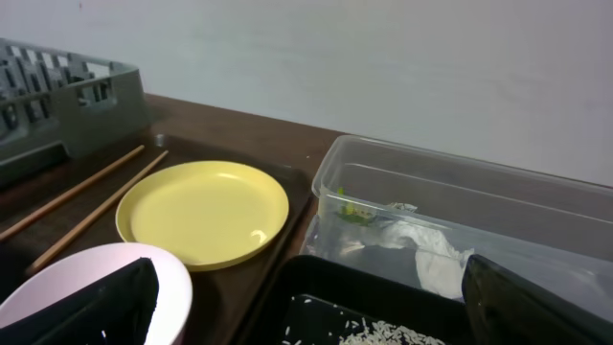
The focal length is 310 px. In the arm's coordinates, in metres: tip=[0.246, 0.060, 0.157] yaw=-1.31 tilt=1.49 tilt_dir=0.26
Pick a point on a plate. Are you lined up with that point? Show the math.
Plate: pixel (205, 210)
Where the gripper would land if lowered straight down: below the picture
Error right in the picture ≈ -0.108 m
Error up in the picture ≈ 0.232 m
Picture right, in the arm's axes = (cos(yaw), sin(yaw)) = (cos(-1.31), sin(-1.31)) = (0.258, -0.966)
Picture up, in the arm's axes = (-sin(yaw), cos(yaw)) = (0.966, 0.258)
Move = error right × picture right + error up × picture up = -0.108 × (0.258, -0.966) + 0.232 × (0.966, 0.258) = (0.196, 0.164) m
Goal = tip + move = (0.246, 0.060) + (0.196, 0.164) = (0.442, 0.224) m
Length of the move = √(0.196² + 0.164²) = 0.256 m
Lined up (within 0.02 m)? 0.256 ≥ 0.02, so no
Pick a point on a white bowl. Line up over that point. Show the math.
White bowl: pixel (94, 263)
Where the gripper would land if lowered straight down: below the picture
Error right in the picture ≈ -0.156 m
Error up in the picture ≈ 0.108 m
Picture right, in the arm's axes = (cos(yaw), sin(yaw)) = (cos(-1.31), sin(-1.31)) = (0.258, -0.966)
Picture up, in the arm's axes = (-sin(yaw), cos(yaw)) = (0.966, 0.258)
Move = error right × picture right + error up × picture up = -0.156 × (0.258, -0.966) + 0.108 × (0.966, 0.258) = (0.064, 0.179) m
Goal = tip + move = (0.246, 0.060) + (0.064, 0.179) = (0.310, 0.239) m
Length of the move = √(0.064² + 0.179²) = 0.190 m
Lined up already (within 0.02 m)? 0.190 ≥ 0.02, so no
